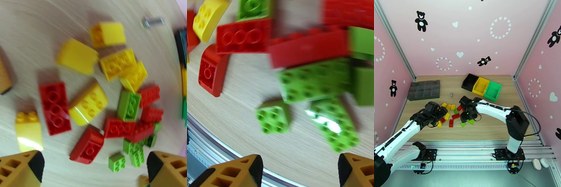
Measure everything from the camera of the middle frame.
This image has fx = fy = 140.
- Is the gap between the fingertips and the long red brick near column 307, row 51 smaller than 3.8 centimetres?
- No.
